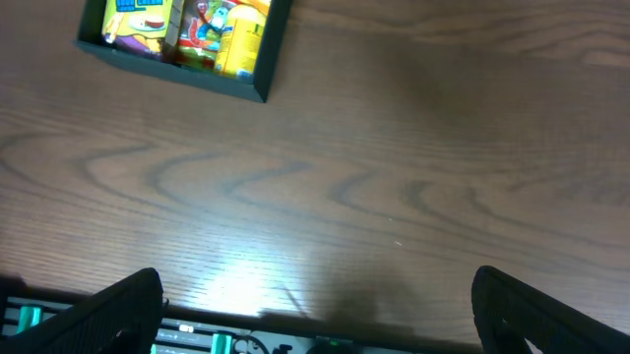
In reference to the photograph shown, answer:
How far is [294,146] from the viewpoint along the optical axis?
41.0cm

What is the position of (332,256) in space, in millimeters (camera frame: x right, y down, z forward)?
(26, 103, 407)

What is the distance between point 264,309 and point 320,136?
0.232 metres

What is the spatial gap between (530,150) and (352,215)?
0.246 metres

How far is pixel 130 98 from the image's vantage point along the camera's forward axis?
0.411 metres

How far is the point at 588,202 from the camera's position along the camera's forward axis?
16.14 inches

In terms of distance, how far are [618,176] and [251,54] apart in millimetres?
489

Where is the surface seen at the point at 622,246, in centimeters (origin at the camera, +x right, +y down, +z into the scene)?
(40.1, 9.1, 40.9)

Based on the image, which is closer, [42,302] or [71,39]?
[42,302]

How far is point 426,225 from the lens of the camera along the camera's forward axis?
40.9 centimetres

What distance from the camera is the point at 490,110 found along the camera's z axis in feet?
1.352

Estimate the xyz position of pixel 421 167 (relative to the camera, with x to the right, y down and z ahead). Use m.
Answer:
(0.141, -0.010, 0.410)

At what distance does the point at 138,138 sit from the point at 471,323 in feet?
1.607

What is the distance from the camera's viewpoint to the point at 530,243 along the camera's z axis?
0.408 meters

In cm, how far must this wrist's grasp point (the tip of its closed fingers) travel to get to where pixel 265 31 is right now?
31.9

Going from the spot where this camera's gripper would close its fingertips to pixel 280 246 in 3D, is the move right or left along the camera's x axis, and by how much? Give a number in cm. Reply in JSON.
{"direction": "left", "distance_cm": 4.1}

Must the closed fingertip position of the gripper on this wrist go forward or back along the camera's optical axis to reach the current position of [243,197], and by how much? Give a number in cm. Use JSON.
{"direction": "forward", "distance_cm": 31.4}

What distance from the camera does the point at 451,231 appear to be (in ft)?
1.341

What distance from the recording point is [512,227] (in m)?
0.409

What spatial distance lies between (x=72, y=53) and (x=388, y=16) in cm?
41.5

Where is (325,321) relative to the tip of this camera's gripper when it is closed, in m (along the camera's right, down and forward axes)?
(0.017, 0.150, 0.310)

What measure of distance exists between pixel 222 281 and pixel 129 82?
28.5 centimetres

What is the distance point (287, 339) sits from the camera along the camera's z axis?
0.376 m
